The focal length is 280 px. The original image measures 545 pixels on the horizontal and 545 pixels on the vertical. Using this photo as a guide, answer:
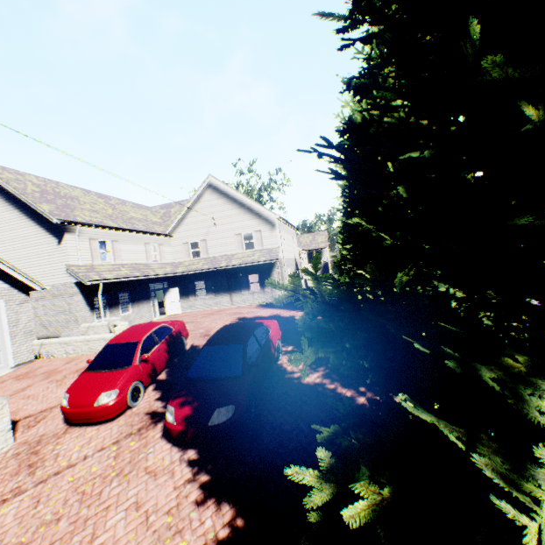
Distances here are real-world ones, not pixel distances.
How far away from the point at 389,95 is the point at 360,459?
267 centimetres

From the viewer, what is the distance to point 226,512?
467 centimetres

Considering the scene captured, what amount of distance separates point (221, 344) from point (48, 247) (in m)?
14.4

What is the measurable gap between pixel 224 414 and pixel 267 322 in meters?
3.73

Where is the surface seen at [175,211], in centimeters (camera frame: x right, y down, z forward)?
(-991, -620, 2862)

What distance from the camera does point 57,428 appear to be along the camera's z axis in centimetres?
778

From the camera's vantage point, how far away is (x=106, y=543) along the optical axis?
4.47 meters

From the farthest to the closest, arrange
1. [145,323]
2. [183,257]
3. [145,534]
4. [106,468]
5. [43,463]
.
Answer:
[183,257] > [145,323] > [43,463] > [106,468] > [145,534]

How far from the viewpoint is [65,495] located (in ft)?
18.1

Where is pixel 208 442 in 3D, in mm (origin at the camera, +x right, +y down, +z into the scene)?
(-1354, 3609, 5927)

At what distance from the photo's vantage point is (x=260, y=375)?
754 centimetres

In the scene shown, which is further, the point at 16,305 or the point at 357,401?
the point at 16,305

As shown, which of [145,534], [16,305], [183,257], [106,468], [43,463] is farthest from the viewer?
[183,257]

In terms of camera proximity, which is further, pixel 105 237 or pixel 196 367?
pixel 105 237

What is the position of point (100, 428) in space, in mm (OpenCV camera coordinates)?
(-4621, 4177, 7459)

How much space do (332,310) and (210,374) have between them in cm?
557

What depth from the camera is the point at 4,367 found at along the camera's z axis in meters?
12.1

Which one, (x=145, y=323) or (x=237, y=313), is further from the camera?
(x=237, y=313)

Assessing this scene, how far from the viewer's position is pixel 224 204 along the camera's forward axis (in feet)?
78.7

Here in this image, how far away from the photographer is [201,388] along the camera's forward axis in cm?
666

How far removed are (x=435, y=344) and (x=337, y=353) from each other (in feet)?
2.45

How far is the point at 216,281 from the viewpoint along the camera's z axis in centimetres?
2448

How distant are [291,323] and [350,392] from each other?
617cm
